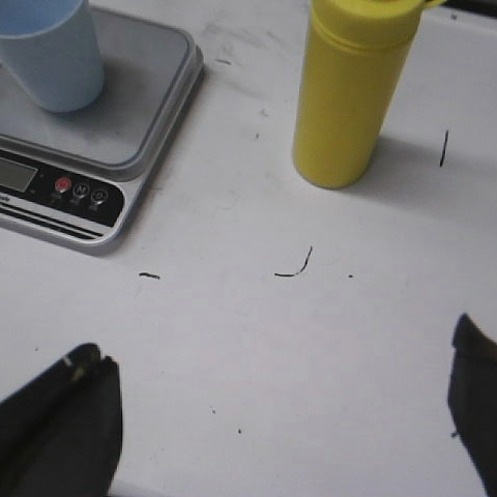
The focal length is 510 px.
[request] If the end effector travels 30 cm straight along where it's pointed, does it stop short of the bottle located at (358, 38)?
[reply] no
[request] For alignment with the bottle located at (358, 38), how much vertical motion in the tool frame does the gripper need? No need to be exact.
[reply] 7 cm up in the wrist view.
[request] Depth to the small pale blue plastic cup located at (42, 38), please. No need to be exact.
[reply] Approximately 31 cm.
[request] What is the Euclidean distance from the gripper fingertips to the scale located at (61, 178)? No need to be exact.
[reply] Approximately 32 cm.
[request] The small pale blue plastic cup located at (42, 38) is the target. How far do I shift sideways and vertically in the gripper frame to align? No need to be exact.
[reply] Shift 14 cm left and 7 cm up.
